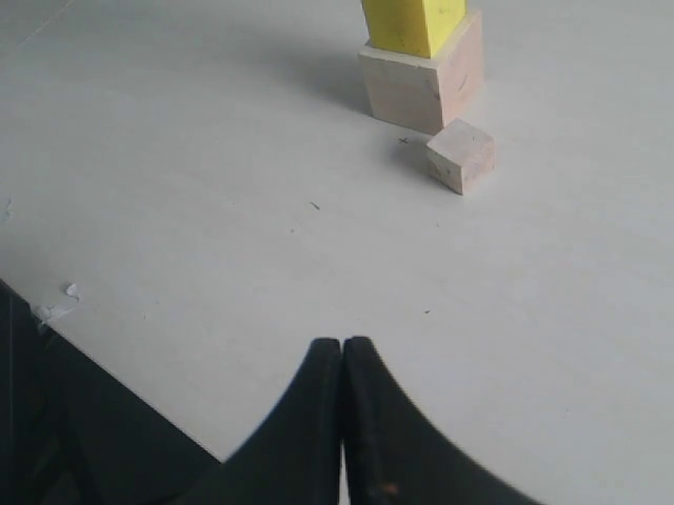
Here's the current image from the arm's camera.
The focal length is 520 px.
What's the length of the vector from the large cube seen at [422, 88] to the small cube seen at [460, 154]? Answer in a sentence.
The distance is about 7.3 cm.
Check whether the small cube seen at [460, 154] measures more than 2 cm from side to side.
Yes.
